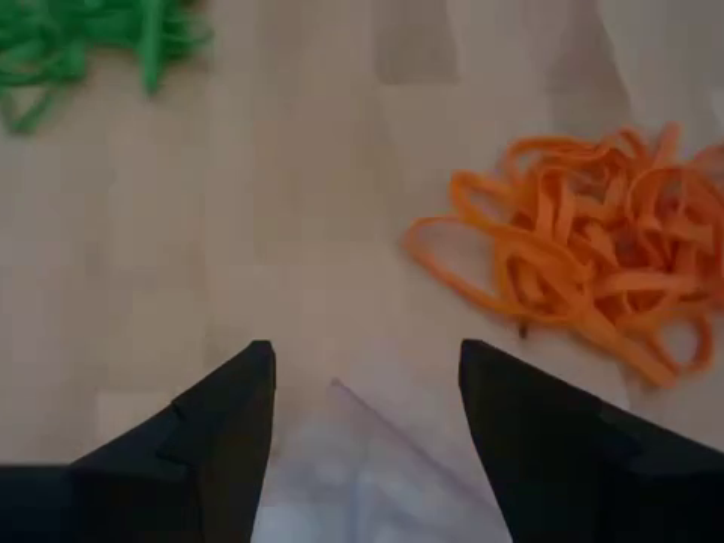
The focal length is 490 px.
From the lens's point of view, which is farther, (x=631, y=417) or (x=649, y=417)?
(x=649, y=417)

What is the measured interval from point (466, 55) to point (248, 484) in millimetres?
245

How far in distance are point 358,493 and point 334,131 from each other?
0.160 metres

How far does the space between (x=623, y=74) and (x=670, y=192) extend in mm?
80

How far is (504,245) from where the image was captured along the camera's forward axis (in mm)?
211

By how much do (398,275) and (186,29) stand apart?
0.166 metres

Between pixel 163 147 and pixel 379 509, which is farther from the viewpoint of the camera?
pixel 163 147

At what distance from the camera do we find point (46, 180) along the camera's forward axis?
213 mm

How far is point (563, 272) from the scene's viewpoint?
0.203 metres

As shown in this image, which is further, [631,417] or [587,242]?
[587,242]

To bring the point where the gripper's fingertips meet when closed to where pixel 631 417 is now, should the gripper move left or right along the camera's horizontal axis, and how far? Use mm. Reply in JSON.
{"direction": "right", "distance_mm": 37}

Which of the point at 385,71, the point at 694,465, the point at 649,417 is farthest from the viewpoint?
the point at 385,71

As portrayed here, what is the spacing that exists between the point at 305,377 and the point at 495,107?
0.164m

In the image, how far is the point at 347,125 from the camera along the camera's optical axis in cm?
23.8

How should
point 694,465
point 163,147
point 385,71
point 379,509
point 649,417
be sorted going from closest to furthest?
point 694,465
point 379,509
point 649,417
point 163,147
point 385,71

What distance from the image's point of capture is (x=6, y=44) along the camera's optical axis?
0.751 feet

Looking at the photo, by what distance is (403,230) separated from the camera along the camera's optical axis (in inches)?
8.71

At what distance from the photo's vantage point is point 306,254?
0.698 ft

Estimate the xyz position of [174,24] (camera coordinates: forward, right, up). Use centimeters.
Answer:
(23.9, -9.5, 12.4)

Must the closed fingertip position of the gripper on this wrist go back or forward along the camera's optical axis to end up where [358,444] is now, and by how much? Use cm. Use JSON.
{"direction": "forward", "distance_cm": 7.6}

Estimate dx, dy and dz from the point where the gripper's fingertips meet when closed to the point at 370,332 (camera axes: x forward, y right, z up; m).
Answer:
(0.093, 0.001, -0.005)

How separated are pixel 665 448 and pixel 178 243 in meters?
0.190

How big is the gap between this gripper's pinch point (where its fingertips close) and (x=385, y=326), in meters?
0.095

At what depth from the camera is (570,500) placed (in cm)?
6.9

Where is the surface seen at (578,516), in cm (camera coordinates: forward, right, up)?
(6.8, 2.9, -3.3)

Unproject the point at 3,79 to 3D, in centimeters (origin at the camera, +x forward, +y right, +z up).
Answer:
(22.5, -17.5, 9.4)

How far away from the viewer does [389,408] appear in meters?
0.193
